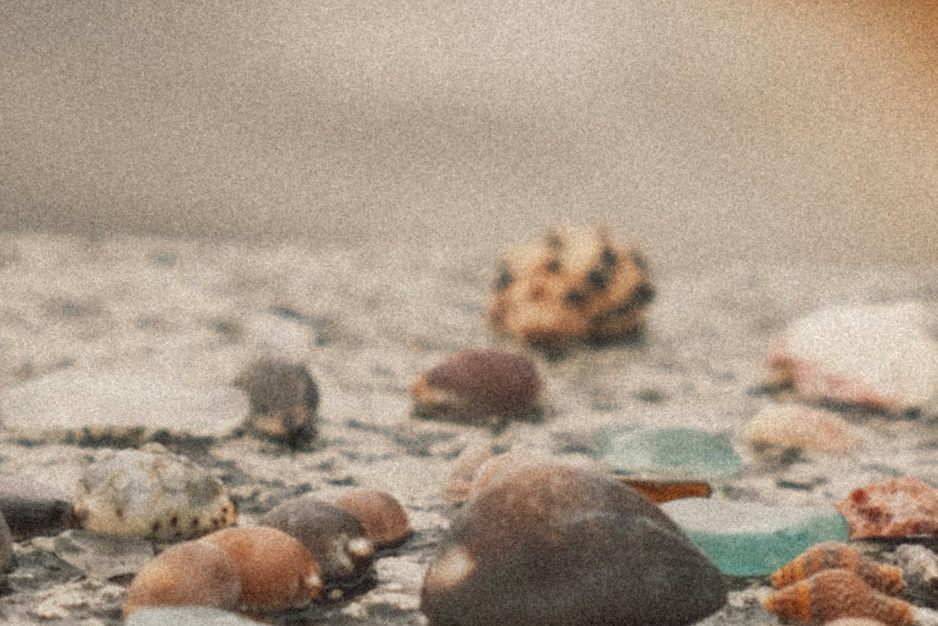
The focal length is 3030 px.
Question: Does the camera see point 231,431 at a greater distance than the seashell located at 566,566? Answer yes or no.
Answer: Yes.

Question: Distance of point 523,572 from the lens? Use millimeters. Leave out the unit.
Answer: 227

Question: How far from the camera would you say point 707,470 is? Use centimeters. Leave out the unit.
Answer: 27.5

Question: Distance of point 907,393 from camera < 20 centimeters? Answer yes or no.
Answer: No.

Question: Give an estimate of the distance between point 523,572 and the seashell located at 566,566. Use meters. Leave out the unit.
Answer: 0.003

